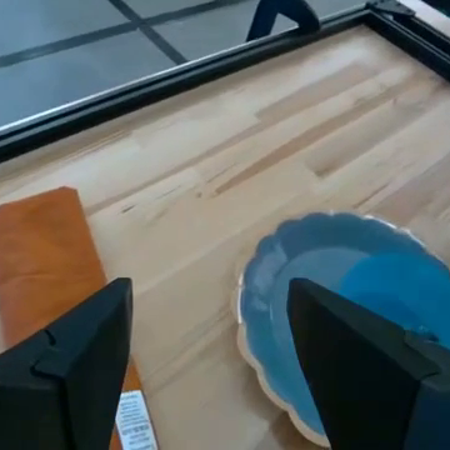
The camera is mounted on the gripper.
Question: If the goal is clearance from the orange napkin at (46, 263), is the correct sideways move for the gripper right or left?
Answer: Right

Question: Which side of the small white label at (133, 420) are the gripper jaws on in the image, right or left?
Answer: Right

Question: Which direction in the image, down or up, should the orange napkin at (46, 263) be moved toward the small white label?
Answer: Down

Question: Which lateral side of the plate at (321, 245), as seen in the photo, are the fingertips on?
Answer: Left

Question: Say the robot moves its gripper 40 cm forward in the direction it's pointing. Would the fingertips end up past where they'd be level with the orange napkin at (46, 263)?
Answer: Yes

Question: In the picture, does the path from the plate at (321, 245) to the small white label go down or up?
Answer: Down

